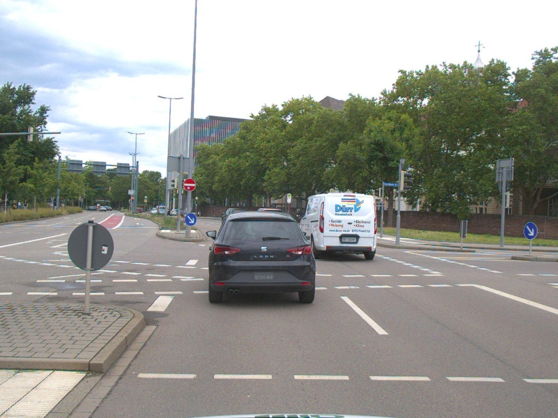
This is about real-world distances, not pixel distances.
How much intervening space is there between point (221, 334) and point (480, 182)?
62862mm

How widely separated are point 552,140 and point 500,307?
54820 millimetres

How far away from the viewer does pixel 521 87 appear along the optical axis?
59.6 metres

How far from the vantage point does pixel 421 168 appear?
227 feet

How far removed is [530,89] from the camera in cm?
6161

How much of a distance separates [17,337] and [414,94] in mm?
66109

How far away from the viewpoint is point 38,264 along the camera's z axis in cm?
1483

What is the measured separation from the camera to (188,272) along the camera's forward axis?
1379 cm

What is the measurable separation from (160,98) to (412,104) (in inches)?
1129

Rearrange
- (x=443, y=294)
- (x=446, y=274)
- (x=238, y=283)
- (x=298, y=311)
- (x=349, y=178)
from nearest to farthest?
(x=238, y=283) < (x=298, y=311) < (x=443, y=294) < (x=446, y=274) < (x=349, y=178)

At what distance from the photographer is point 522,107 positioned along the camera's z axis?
60041 millimetres

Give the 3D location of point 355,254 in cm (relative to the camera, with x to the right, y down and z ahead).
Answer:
(222, 127, 1636)

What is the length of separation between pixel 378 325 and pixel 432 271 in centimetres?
750

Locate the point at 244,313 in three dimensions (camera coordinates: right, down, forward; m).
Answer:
(-0.52, 1.51, 8.57)

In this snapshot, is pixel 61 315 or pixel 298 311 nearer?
pixel 61 315

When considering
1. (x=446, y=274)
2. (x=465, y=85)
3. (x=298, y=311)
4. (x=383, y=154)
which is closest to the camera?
(x=298, y=311)

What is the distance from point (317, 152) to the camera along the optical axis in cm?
7444

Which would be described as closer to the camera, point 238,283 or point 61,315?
point 61,315

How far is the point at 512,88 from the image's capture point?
207ft

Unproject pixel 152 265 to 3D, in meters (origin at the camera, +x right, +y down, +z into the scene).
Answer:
(-3.43, 1.47, 15.24)

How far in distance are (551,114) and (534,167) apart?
841 centimetres

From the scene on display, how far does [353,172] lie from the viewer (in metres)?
72.1

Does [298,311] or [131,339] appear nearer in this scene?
[131,339]
